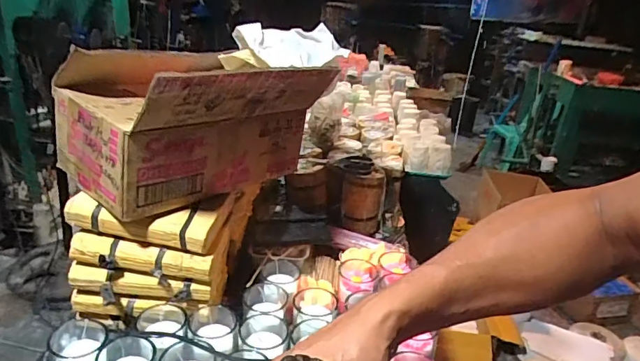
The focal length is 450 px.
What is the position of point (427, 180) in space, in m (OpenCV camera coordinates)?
(0.347, -0.001, 1.440)

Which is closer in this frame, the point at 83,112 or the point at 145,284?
the point at 83,112

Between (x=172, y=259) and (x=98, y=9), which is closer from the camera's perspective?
(x=172, y=259)

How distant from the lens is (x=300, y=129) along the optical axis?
819 millimetres

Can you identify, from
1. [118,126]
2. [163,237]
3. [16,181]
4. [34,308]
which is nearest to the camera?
[118,126]

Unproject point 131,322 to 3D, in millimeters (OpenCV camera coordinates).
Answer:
(-291, 219, 693)

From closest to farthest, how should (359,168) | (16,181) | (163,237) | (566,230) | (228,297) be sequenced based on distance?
(566,230) → (163,237) → (228,297) → (359,168) → (16,181)

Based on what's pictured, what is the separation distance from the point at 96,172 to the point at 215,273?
0.725ft

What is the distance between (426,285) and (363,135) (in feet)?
2.997

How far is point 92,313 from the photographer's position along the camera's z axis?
0.693m

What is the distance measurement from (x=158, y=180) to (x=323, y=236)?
16.15 inches

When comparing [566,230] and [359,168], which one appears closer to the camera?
[566,230]

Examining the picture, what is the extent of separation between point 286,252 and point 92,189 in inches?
14.43

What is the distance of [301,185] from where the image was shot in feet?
3.331

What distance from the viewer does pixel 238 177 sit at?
2.418 ft

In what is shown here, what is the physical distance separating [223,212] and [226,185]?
44 millimetres

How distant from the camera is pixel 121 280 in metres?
0.668

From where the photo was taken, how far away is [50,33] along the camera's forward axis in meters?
1.522

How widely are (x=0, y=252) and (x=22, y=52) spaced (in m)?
0.887

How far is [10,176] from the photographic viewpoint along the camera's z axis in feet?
7.005

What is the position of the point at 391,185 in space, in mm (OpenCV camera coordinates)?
(169, 12, 1059)

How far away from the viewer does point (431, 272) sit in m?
0.376

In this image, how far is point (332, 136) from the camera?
1.193 metres
